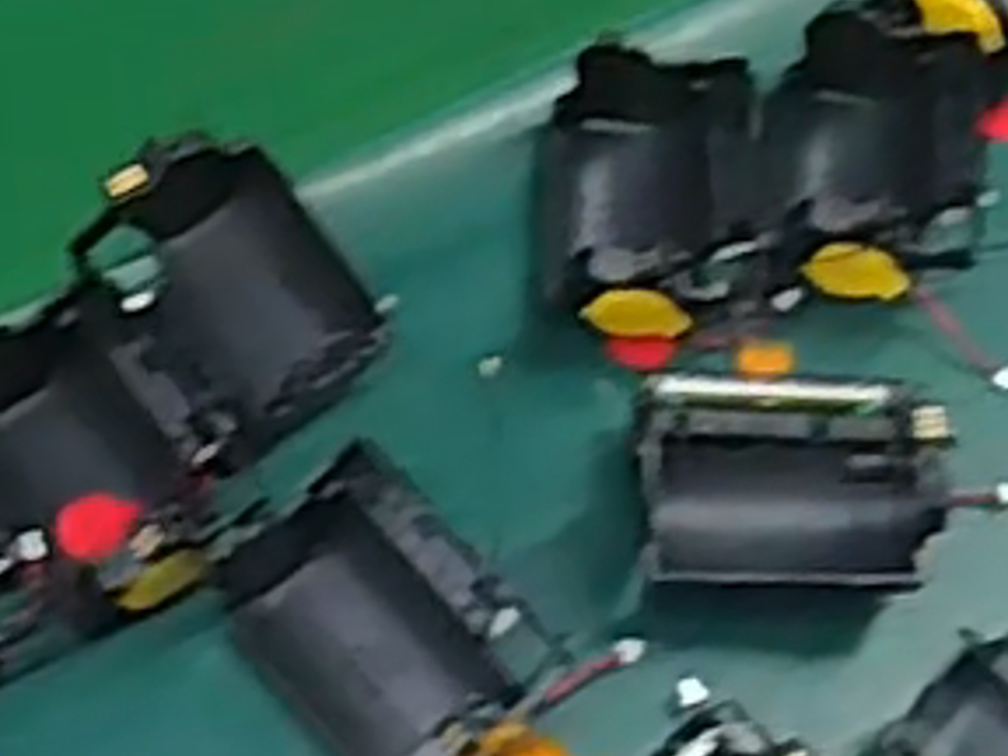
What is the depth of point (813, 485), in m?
0.461
